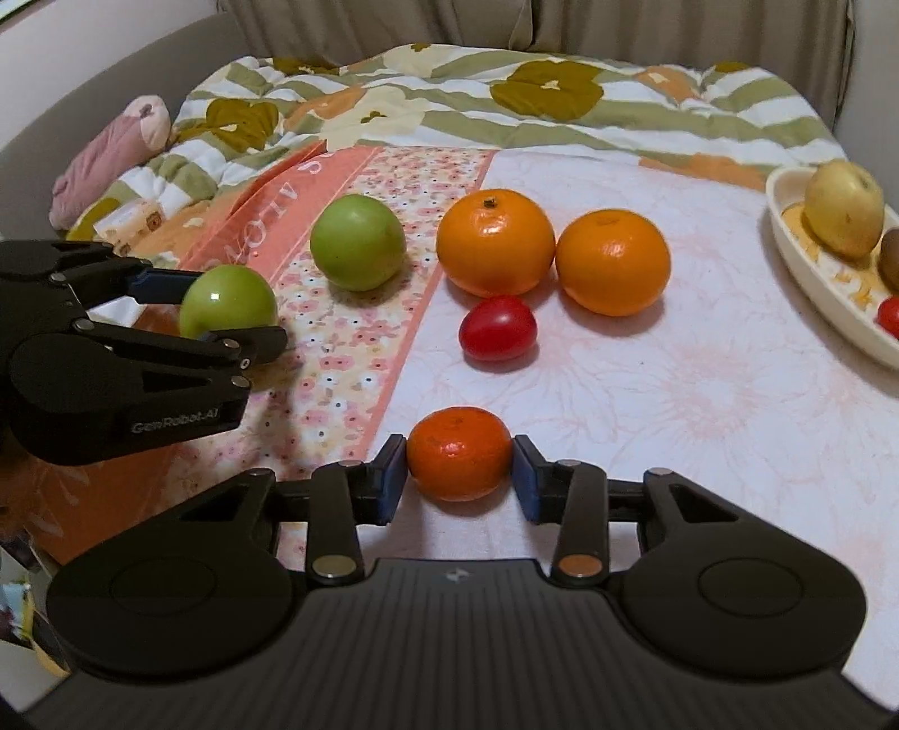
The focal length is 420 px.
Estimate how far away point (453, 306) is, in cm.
22.6
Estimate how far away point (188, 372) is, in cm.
11.9
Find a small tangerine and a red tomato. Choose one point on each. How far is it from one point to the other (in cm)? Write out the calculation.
Small tangerine: at (459, 454), depth ≈ 13.0 cm
Red tomato: at (498, 327), depth ≈ 18.8 cm
Gap in the image plane ≈ 4.6 cm
Depth gap = 18.8 - 13.0 = 5.8 cm
Distance = √(gap in the image plane² + depth gap²) = √(4.6² + 5.8²) = 7.4 cm
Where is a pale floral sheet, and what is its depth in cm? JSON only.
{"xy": [675, 393], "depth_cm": 17.8}
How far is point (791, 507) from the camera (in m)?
0.133
